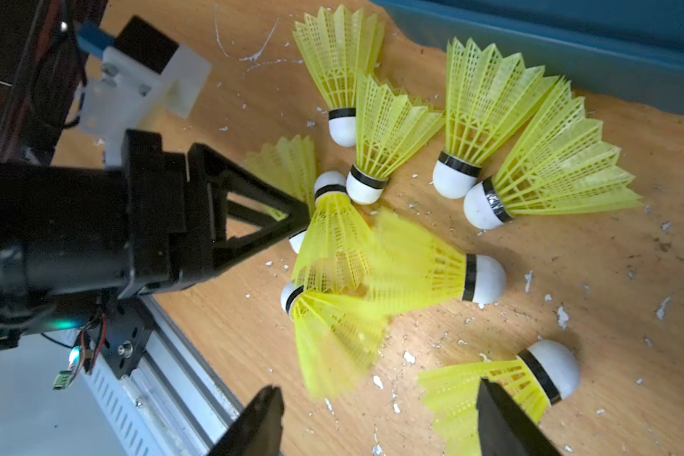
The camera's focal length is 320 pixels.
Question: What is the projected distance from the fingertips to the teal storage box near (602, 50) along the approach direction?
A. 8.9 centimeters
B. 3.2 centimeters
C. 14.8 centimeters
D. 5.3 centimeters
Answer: A. 8.9 centimeters

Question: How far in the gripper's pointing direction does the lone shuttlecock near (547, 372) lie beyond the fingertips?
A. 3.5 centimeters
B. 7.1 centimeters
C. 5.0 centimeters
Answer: C. 5.0 centimeters

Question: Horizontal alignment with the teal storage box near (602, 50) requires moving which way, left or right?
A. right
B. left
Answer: A. right

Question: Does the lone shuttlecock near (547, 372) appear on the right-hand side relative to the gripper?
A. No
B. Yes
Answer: B. Yes

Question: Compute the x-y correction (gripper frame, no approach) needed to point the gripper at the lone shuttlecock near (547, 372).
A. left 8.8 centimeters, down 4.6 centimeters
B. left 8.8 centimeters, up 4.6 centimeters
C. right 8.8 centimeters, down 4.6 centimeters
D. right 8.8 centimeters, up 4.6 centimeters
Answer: C. right 8.8 centimeters, down 4.6 centimeters

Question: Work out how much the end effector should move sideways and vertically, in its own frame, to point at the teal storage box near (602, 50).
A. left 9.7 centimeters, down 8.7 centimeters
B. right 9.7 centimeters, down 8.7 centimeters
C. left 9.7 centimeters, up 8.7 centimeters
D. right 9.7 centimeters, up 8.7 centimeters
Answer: D. right 9.7 centimeters, up 8.7 centimeters

